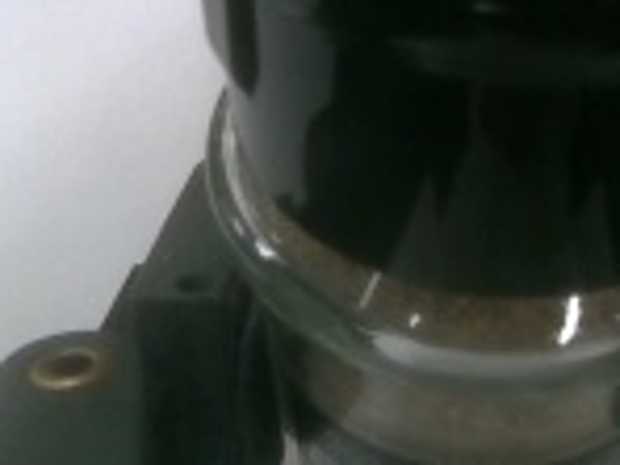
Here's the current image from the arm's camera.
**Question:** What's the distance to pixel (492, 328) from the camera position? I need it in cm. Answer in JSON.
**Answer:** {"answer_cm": 5.6}

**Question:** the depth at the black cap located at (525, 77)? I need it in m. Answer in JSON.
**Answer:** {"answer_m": 0.044}

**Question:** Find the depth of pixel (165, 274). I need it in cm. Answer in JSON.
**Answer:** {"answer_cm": 7.8}

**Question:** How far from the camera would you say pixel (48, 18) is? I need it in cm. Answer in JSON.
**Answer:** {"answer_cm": 21.9}

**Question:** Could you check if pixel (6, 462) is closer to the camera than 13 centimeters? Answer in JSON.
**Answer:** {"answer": true}

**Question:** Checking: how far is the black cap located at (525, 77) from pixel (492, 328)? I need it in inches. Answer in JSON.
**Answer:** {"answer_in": 0.7}

